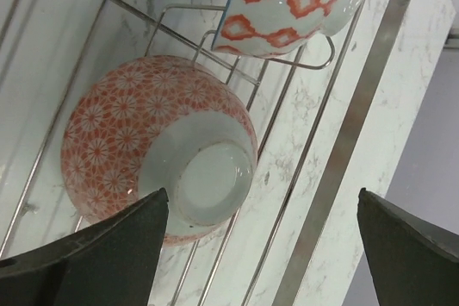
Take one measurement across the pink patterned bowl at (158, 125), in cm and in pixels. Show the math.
Real span ≈ 9.6 cm
Edge pixels: (68, 121), (252, 173)
Span in pixels = √((252 - 68)² + (173 - 121)²) = 191 px
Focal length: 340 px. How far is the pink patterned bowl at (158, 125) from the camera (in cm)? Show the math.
Distance from the camera = focal length · real span / span in pixels = 340 · 9.6 / 191 = 17.1 cm
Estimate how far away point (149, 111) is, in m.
0.158
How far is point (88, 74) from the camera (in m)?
0.194
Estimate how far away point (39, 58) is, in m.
0.176
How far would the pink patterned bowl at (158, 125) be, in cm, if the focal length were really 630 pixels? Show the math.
Distance from the camera = focal length · real span / span in pixels = 630 · 9.6 / 191 = 31.7 cm
